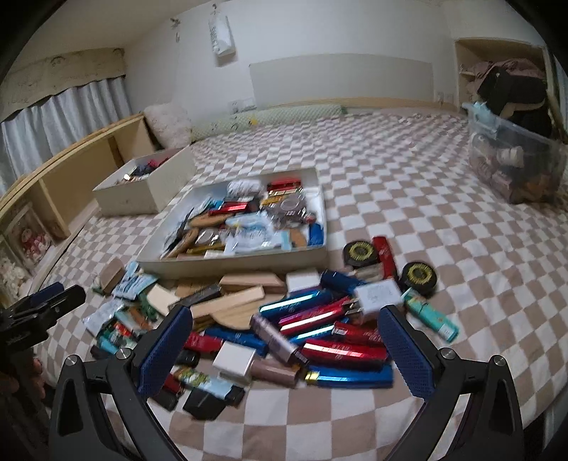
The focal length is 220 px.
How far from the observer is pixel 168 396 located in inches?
6.54

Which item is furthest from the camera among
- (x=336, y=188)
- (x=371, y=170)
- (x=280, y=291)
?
(x=371, y=170)

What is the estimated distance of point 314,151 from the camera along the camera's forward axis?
656mm

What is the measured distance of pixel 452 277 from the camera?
0.748ft

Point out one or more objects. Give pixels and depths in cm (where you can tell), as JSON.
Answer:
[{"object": "clear plastic bin", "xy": [515, 167]}, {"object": "white block", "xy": [234, 359], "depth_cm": 19.4}, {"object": "blue metallic stick", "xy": [351, 377], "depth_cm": 16.7}]

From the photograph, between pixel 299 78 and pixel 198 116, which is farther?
pixel 198 116

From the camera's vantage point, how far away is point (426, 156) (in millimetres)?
533

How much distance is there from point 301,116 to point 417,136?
63.4cm

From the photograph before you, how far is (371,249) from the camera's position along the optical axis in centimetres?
28.1

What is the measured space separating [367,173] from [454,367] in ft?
1.699

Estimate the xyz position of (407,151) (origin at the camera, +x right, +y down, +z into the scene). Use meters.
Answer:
(0.385, -0.297, 0.575)

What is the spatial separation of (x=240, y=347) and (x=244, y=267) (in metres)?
0.110

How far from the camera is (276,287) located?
0.264 m

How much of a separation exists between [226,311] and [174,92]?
147.9 cm

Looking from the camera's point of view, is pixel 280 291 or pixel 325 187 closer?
pixel 280 291

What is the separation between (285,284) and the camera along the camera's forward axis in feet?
0.872

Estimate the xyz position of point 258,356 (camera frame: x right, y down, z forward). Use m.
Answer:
(-0.028, 0.114, 0.201)

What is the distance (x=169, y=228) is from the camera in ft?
1.360
